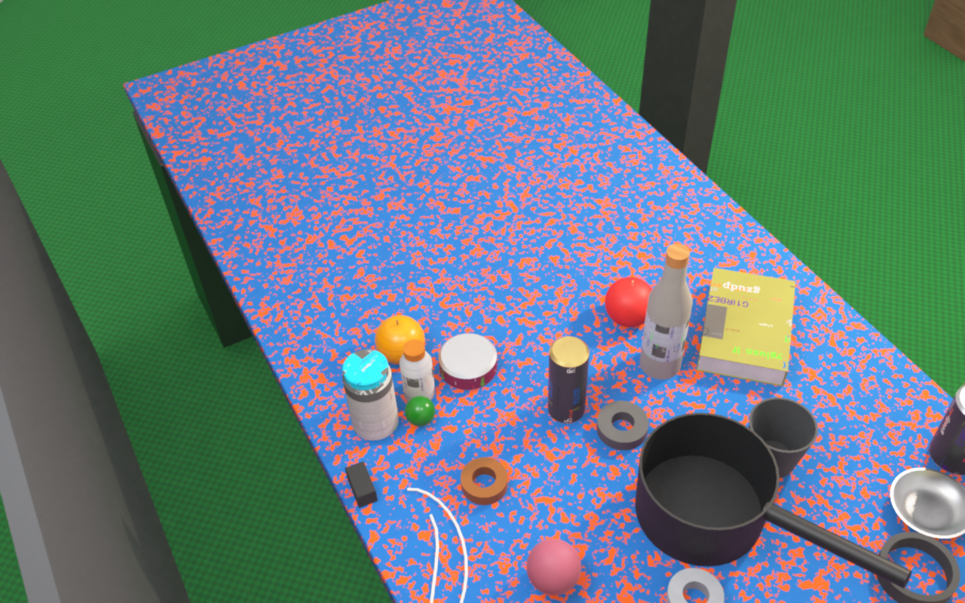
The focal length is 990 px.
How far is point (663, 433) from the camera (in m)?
1.286
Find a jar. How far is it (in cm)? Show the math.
Pixel: (370, 394)
Endpoints: (347, 399), (393, 389)
Apparent span = √((393 - 347)² + (399 - 389)²) = 47 px
True span ≈ 6.2 cm
Distance from the camera = focal length × true span / apparent span = 990 × 6.2 / 47 = 130.6 cm
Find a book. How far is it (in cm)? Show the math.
Pixel: (748, 327)
Endpoints: (705, 320), (790, 334)
Apparent span = √((790 - 705)² + (334 - 320)²) = 86 px
True span ≈ 12.2 cm
Distance from the camera = focal length × true span / apparent span = 990 × 12.2 / 86 = 140.4 cm
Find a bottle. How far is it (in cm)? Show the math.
Pixel: (667, 317)
Endpoints: (647, 307), (689, 314)
Apparent span = √((689 - 647)² + (314 - 307)²) = 43 px
True span ≈ 5.7 cm
Distance from the camera = focal length × true span / apparent span = 990 × 5.7 / 43 = 131.2 cm
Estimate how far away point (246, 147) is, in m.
1.834
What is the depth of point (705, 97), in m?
2.445
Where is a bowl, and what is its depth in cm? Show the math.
Pixel: (929, 502)
Endpoints: (927, 468), (927, 534)
Apparent span = 534 - 468 = 66 px
True span ≈ 8.9 cm
Distance from the camera = focal length × true span / apparent span = 990 × 8.9 / 66 = 133.5 cm
